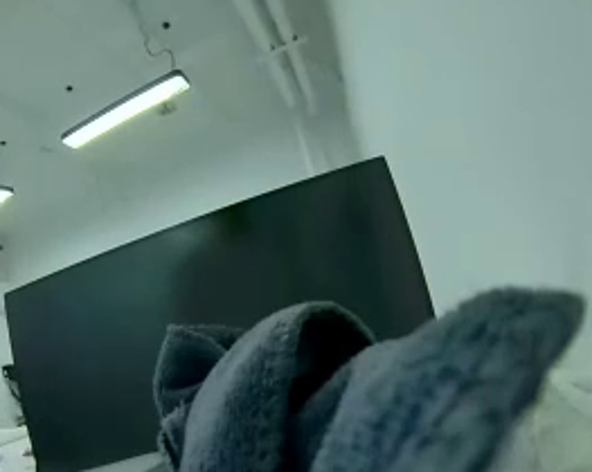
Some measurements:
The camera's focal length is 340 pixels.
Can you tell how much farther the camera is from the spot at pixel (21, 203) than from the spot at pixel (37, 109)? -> The spot at pixel (21, 203) is farther by 4.1 ft.
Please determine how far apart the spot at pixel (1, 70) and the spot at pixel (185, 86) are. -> About 5.3 ft.
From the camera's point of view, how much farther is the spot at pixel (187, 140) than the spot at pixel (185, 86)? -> I'd say 4.4 ft.
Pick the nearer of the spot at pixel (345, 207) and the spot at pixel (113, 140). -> The spot at pixel (345, 207) is the nearer one.
